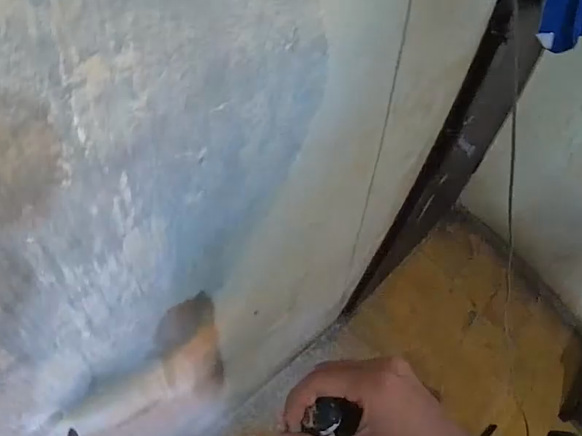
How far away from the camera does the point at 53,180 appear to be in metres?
0.23

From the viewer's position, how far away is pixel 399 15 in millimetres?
420

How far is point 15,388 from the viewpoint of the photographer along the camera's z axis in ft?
1.07

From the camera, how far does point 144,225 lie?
33.1 centimetres

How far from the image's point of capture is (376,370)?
264mm

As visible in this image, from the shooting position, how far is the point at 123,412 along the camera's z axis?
59.8cm

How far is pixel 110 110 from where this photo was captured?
9.10 inches

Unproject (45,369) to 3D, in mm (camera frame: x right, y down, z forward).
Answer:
(-220, 137, 348)

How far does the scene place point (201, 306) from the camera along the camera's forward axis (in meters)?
0.54

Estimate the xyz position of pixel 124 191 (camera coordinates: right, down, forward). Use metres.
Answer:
(-0.111, -0.019, 0.288)

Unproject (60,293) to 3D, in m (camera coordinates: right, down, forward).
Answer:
(-0.172, 0.056, 0.302)

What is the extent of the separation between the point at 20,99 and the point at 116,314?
25.7 centimetres

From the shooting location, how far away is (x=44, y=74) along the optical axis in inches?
7.14

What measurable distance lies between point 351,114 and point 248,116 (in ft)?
0.62
